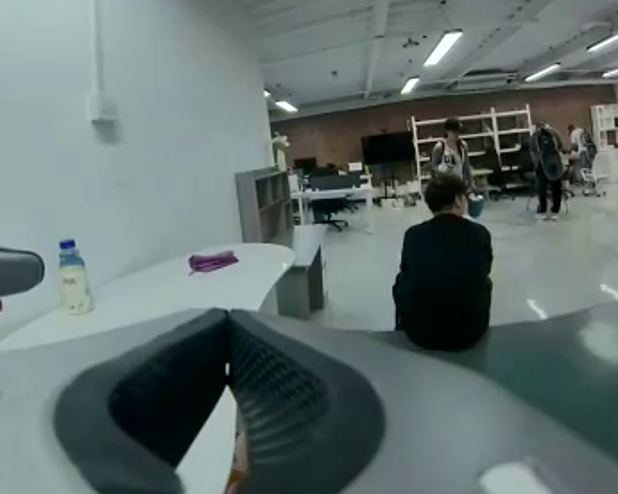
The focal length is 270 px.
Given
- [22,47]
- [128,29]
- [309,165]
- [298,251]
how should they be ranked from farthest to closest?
[309,165] > [298,251] > [128,29] > [22,47]

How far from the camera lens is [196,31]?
114.5cm

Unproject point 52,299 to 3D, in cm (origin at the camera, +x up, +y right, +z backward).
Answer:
(-19.6, -68.3, -55.5)

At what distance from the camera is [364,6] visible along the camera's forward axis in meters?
2.13

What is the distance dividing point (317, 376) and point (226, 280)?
79.4 centimetres

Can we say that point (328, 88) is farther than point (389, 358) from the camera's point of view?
Yes

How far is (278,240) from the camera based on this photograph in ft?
7.15

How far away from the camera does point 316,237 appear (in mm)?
2370

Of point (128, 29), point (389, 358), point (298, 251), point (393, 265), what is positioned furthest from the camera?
point (393, 265)

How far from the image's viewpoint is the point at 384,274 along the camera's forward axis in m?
3.00

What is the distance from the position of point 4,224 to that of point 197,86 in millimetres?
1197

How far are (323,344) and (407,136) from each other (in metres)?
5.34

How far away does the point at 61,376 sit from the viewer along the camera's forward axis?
0.05 meters

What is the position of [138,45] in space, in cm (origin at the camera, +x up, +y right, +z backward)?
(81.0, -66.4, -74.9)

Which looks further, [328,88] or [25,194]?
[328,88]

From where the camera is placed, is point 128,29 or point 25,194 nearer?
point 25,194

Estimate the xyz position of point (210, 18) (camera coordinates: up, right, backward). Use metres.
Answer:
(1.495, -0.576, -1.290)

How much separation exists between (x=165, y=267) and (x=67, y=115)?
63.0 cm

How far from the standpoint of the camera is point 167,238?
41.55 inches

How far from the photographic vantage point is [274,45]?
265.2 centimetres

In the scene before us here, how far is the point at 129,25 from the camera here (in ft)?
2.23

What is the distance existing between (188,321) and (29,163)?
778 mm

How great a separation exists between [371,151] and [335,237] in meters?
1.78
